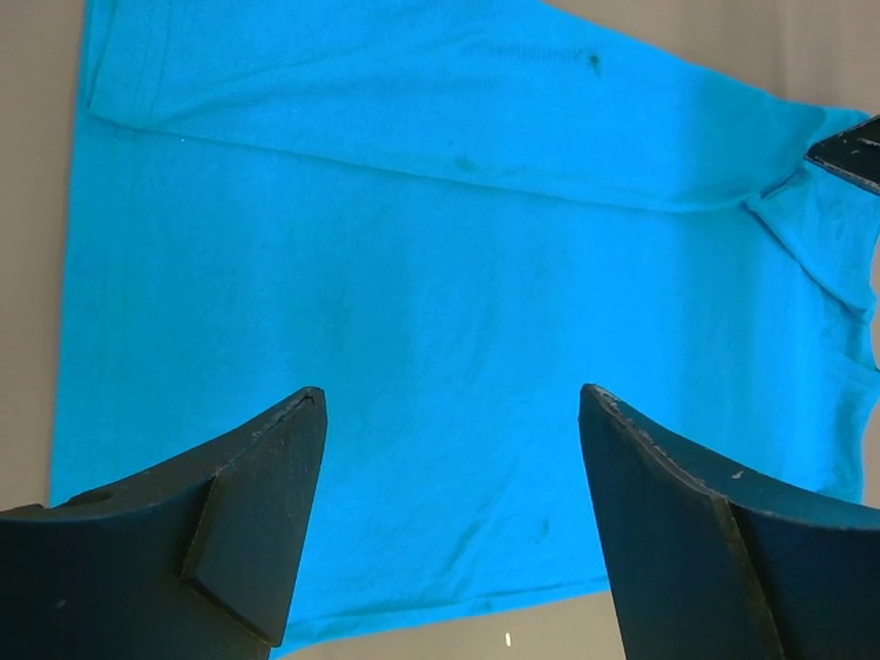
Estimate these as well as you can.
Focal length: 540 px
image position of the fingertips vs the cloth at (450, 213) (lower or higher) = lower
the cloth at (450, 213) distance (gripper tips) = 0.155 meters
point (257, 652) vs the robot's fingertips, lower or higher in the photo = lower
